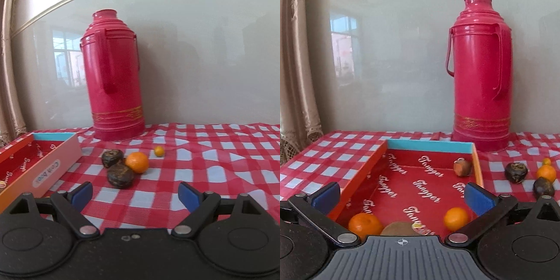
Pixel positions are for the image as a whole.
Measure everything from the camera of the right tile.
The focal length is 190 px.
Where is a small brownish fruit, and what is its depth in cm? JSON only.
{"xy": [464, 167], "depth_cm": 31.6}
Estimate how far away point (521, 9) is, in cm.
37.4
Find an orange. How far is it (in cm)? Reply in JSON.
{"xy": [365, 224], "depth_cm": 19.3}
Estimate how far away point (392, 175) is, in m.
0.35
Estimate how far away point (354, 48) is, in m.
0.55
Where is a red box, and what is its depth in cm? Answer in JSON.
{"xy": [362, 178], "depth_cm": 27.3}
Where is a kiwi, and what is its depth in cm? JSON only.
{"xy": [400, 229], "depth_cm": 18.0}
